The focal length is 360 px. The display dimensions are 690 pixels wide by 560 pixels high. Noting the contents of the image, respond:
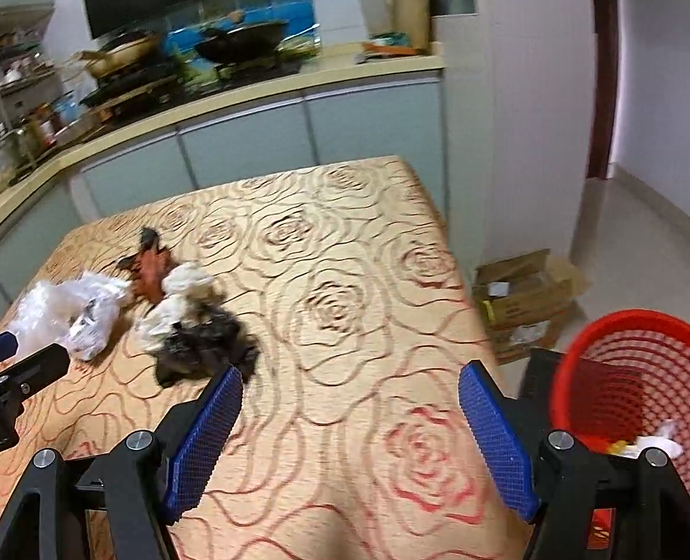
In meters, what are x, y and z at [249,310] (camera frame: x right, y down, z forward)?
(-0.085, 0.027, 0.314)

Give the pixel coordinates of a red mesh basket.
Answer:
[659, 409]

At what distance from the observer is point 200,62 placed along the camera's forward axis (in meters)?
1.182

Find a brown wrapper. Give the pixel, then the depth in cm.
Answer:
(151, 267), 32.7 cm

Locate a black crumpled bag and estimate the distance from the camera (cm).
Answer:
(201,347), 24.3 cm

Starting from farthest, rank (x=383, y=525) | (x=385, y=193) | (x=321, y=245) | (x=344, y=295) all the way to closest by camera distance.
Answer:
(x=385, y=193)
(x=321, y=245)
(x=344, y=295)
(x=383, y=525)

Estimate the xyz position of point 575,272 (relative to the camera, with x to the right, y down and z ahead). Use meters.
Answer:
(0.646, -0.021, 0.867)

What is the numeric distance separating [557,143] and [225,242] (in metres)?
0.784

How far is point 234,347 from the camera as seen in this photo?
25.5cm

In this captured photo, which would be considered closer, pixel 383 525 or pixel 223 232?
pixel 383 525

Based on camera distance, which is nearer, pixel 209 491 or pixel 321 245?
pixel 209 491

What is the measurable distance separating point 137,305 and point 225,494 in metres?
0.244

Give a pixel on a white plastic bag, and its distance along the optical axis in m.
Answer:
[59,312], 0.272 m

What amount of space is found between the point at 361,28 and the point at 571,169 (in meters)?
0.973

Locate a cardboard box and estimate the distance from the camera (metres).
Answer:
(523, 296), 0.847 metres

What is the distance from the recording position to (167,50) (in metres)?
1.113

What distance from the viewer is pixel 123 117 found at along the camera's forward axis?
3.132 feet

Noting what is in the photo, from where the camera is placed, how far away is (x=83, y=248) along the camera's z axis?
0.496 m

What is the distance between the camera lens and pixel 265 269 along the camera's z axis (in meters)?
0.357

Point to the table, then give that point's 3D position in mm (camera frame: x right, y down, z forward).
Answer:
(354,508), at (5, 126, 171)

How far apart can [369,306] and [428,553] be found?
0.635ft

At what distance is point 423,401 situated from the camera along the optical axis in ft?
0.717

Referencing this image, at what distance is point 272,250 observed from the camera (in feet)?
1.244
